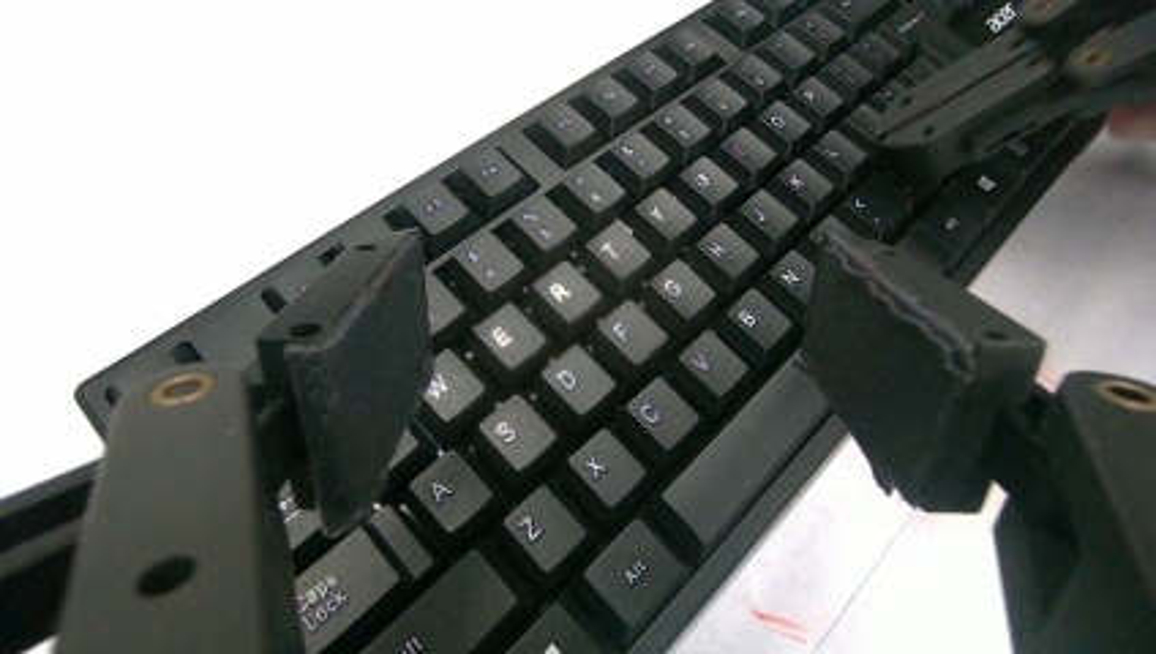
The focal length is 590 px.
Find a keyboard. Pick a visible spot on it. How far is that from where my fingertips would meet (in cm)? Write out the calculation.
Where the fingertips would meet: pixel (604, 301), depth: about 10.8 cm
Keyboard: pixel (620, 440), depth: about 13.7 cm
Ahead = object depth - fingertip depth = 13.7 - 10.8 = 2.9 cm
Right of the fingertips: about 0.5 cm
Down from the fingertips: about 3.1 cm
Straight-line distance = sqrt(ahead^2 + right^2 + down^2) = sqrt(2.9^2 + 0.5^2 + 3.1^2) = 4.3 cm
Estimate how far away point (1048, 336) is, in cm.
18.4
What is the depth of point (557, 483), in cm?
13.2
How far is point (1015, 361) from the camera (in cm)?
7.2
